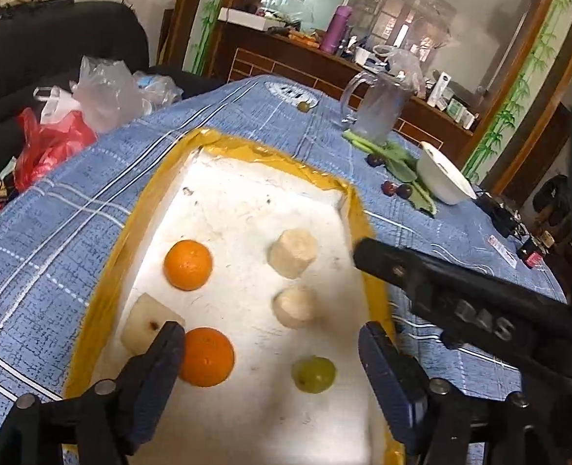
what is distance of the green grape at (313, 374) to the camera
17.3cm
Could you estimate how far the surface at (406, 286) is from the camera?
12.9cm
How far is the surface at (27, 271) from where the picture was taken?
14.3cm
Depth reading at the surface at (258, 40)?
107.9cm
What distance is the surface at (123, 47) from the camera at?
89.1cm
How much distance separates the camera from the surface at (506, 333)?
6.9cm
